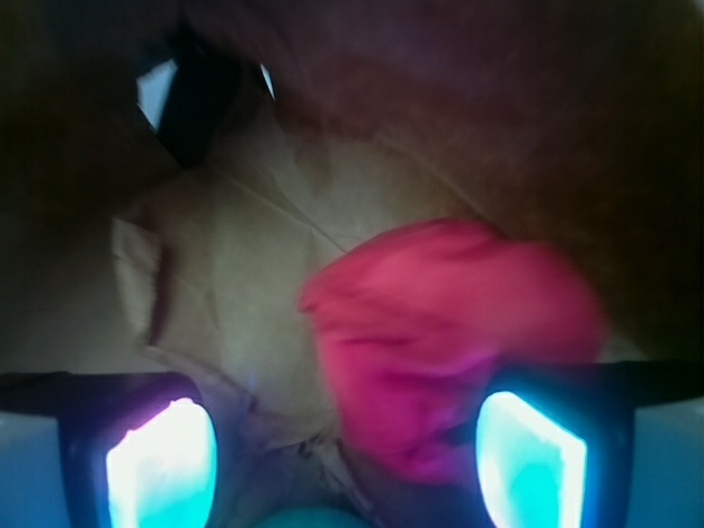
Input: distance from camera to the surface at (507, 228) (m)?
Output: About 0.091m.
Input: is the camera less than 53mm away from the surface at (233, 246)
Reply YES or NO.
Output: NO
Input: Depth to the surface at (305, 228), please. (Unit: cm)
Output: The camera is 10.4cm from the surface at (305, 228).
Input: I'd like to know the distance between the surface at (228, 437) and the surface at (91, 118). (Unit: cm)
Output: About 8.8cm apart.
